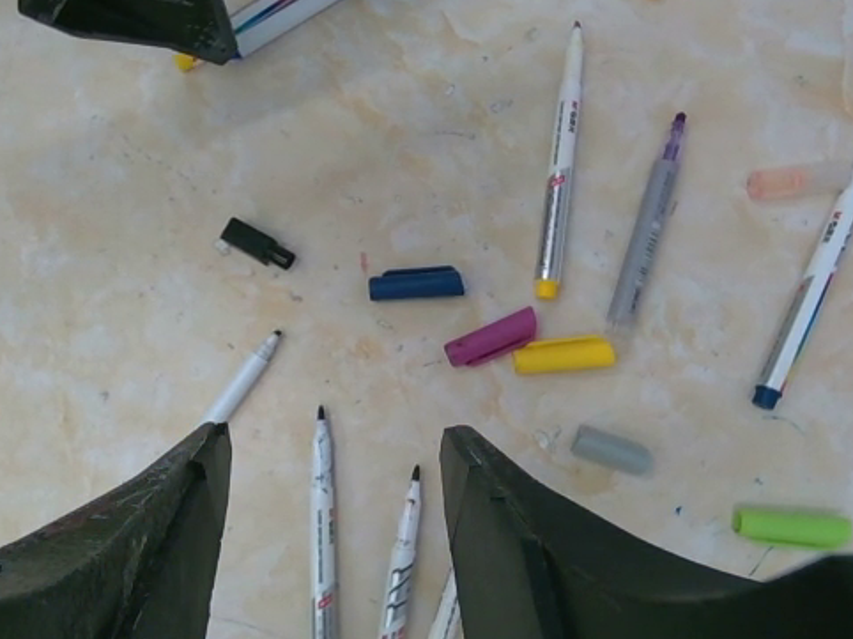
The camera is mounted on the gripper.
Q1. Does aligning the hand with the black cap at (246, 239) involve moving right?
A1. Nope.

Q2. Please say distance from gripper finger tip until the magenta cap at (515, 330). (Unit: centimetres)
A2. 16.9 cm.

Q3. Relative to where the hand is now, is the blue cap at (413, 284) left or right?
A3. Right.

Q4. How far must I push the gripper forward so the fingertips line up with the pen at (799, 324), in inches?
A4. 4.3 in.

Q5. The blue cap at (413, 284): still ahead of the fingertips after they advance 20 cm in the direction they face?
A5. Nope.

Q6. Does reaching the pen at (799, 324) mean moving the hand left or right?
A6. Right.

